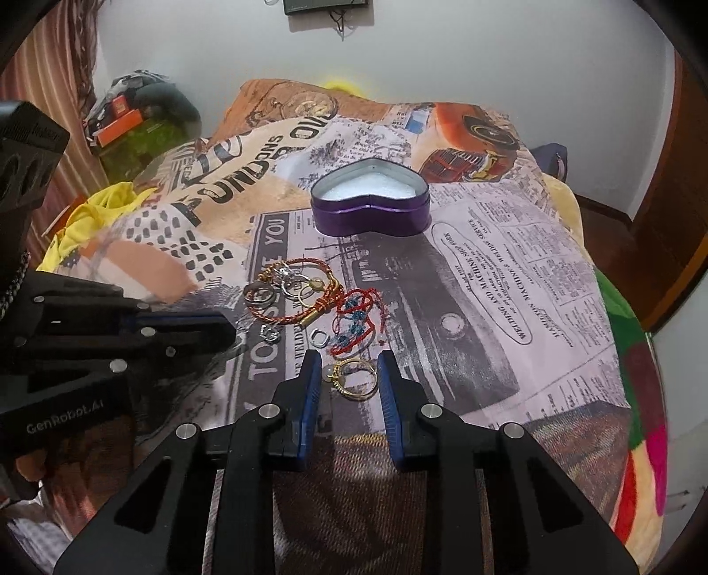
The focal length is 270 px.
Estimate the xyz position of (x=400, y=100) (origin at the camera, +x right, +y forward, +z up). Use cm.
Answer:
(27.2, 109.0, 95.3)

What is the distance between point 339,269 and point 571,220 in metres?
0.41

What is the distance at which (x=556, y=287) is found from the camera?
0.520 ft

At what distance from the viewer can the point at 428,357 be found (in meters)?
0.13

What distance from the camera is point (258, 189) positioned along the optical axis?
0.26 meters

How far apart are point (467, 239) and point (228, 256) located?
189 millimetres

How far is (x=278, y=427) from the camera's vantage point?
7.1 centimetres

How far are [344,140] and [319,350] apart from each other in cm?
27.3

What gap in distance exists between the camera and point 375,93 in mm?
1089

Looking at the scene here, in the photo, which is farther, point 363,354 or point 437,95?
point 437,95

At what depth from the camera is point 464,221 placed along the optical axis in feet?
0.71

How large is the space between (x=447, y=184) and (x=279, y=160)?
0.616ft

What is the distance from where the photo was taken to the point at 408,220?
204mm

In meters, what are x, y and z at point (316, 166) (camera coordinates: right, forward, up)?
(-0.033, 0.285, 0.142)

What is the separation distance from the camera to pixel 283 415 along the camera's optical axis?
74 mm

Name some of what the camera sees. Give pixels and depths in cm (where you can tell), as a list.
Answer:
- cluttered bag (133, 120)
- yellow cloth (106, 204)
- orange braided bracelet (283, 319)
- newspaper-print cloth (509, 274): 16.7 cm
- gold ring (354, 381)
- small silver ring (320, 339)

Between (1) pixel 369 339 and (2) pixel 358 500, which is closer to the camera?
(2) pixel 358 500

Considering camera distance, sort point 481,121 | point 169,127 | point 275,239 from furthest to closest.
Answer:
point 169,127 → point 481,121 → point 275,239
